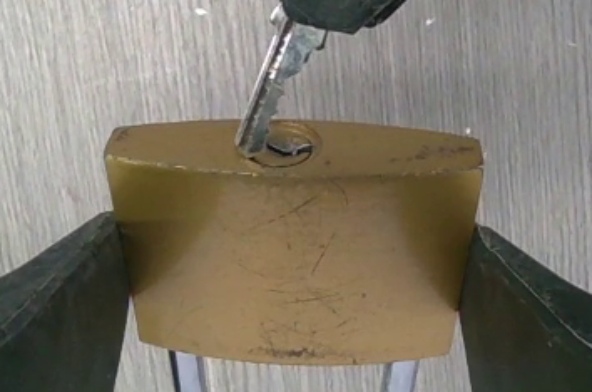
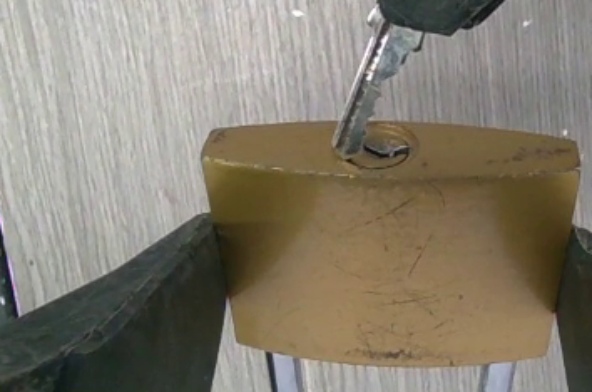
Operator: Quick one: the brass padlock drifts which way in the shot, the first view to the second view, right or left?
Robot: right
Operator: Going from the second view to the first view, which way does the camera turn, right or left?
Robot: right
